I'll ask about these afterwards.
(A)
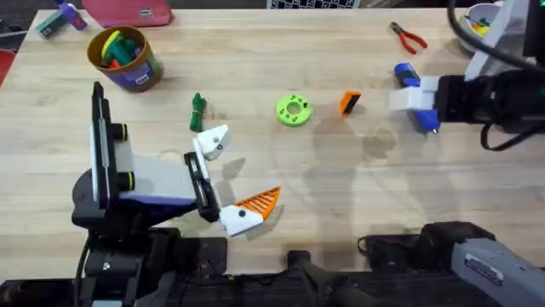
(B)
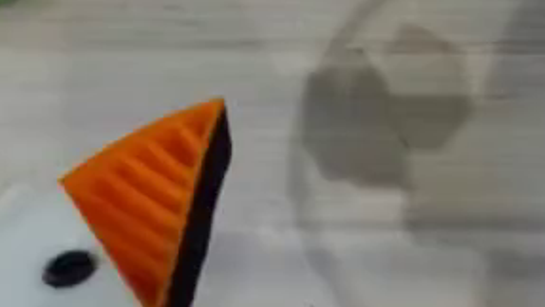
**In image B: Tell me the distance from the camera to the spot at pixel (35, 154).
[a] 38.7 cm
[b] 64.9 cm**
a

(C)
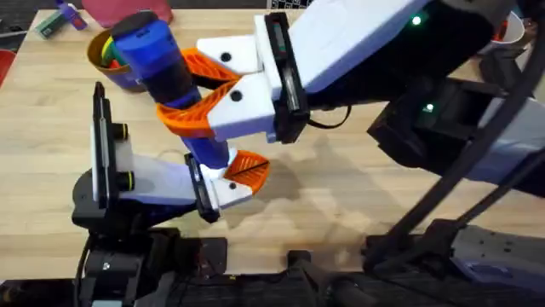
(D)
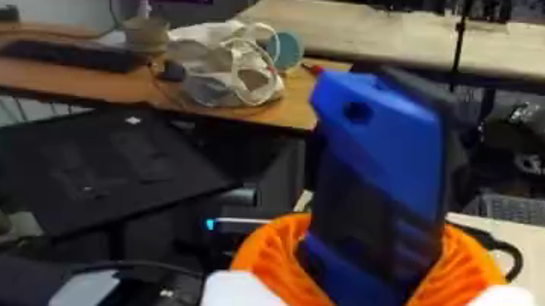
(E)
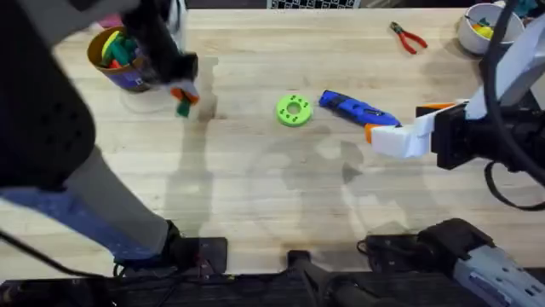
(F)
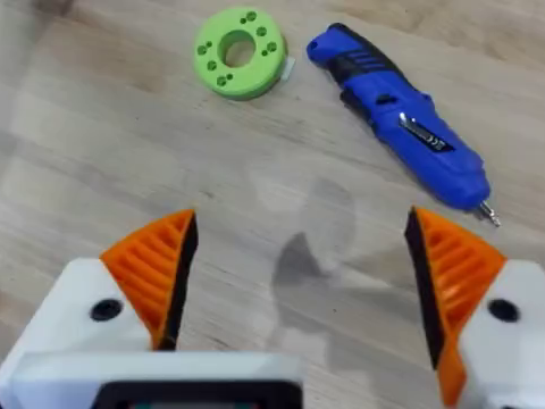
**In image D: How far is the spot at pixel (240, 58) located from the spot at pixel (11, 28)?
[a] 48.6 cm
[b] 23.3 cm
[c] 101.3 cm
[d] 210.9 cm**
c

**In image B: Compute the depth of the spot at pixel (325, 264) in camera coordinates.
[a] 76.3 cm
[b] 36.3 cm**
b

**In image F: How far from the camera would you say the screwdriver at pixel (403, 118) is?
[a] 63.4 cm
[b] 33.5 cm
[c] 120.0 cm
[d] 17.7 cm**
b

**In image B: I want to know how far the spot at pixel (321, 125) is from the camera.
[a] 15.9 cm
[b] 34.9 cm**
b

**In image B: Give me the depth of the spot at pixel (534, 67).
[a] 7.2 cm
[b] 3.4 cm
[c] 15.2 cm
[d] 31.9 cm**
d

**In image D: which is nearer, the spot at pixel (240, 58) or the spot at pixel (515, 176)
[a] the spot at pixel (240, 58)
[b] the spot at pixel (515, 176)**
a

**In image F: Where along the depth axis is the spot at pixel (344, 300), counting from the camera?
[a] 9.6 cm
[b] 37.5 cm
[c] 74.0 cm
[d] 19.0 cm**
b

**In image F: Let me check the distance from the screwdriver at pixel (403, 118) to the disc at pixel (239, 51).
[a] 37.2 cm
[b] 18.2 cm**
b

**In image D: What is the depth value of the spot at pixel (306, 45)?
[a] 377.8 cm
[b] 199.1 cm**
b

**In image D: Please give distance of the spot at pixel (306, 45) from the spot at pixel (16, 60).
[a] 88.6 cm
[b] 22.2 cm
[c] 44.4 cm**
a

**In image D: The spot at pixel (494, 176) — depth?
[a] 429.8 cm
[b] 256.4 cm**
b

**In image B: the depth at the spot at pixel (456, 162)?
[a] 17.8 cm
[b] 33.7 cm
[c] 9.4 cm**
b

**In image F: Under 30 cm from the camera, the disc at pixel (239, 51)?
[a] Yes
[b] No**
b

